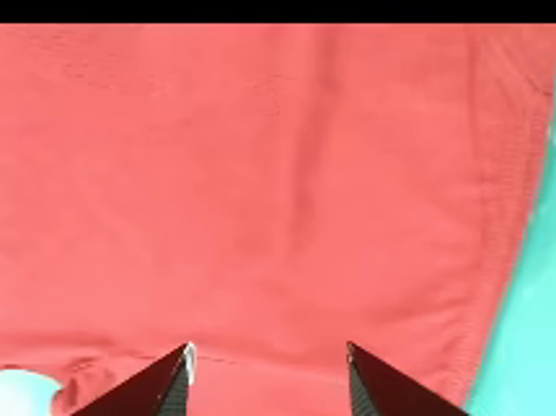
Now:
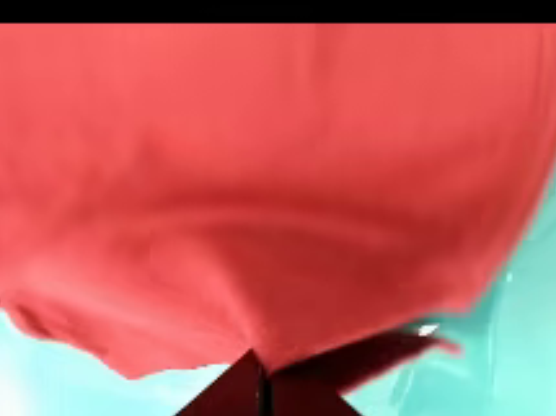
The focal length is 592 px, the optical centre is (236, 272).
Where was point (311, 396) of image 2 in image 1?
on the gripper
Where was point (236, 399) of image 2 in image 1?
on the gripper
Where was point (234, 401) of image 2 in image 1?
on the gripper
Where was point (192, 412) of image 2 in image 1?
on the gripper
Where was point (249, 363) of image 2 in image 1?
on the gripper
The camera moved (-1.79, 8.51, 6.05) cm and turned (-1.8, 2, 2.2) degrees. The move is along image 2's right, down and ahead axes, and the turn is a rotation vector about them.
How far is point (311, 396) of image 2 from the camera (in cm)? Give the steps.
Same point in image 1: it moves with the camera, so can't triangulate
Depth by eye: about 12.8 cm
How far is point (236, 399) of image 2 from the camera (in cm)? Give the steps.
Same point in image 1: it moves with the camera, so can't triangulate
Depth by eye: about 12.7 cm
